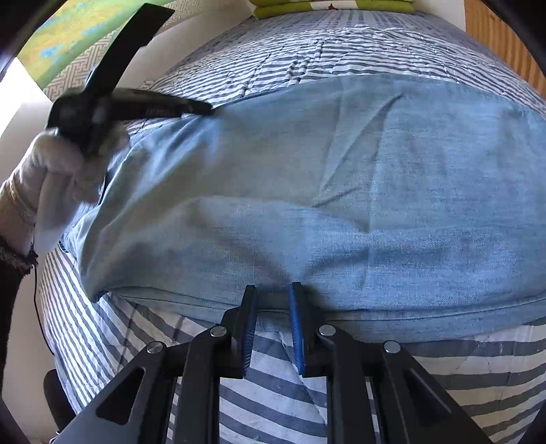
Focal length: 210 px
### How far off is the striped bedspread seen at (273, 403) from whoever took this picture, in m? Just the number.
0.081

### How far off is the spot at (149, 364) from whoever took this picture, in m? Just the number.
0.049

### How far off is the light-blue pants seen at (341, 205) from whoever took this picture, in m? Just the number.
0.106

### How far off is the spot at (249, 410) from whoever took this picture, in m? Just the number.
0.083

